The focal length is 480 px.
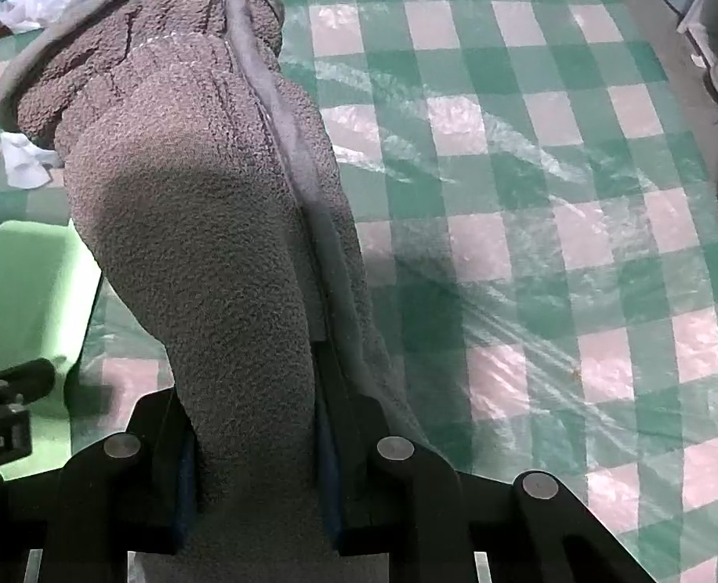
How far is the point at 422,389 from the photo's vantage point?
0.731ft

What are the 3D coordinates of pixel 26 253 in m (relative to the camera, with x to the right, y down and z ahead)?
(-0.185, -0.018, 0.225)

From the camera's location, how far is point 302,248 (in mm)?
113

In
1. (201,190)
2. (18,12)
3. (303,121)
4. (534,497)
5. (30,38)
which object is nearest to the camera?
(534,497)

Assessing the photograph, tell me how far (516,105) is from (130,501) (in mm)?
269

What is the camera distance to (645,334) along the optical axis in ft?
0.74

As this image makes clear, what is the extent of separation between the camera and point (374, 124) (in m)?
0.26

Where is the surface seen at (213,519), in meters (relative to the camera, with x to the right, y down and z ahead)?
(-0.028, 0.048, 0.090)

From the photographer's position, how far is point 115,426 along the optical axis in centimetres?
20.8

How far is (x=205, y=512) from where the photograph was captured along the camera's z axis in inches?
3.51

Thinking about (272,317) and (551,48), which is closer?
(272,317)

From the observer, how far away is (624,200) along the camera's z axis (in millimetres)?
241

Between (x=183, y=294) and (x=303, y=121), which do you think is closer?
(x=183, y=294)

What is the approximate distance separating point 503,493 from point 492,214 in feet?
0.62

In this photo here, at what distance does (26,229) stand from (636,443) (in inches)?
13.91

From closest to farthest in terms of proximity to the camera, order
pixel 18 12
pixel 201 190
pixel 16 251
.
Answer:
pixel 201 190 < pixel 16 251 < pixel 18 12

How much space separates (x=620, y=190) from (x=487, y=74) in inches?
4.04

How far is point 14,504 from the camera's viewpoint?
6.0 cm

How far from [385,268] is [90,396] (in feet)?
0.53

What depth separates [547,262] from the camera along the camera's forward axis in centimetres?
23.9

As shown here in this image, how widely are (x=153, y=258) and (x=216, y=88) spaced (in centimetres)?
4.3

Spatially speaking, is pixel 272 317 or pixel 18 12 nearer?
pixel 272 317

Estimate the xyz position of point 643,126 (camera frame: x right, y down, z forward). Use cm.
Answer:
(17.9, -9.1, 24.7)
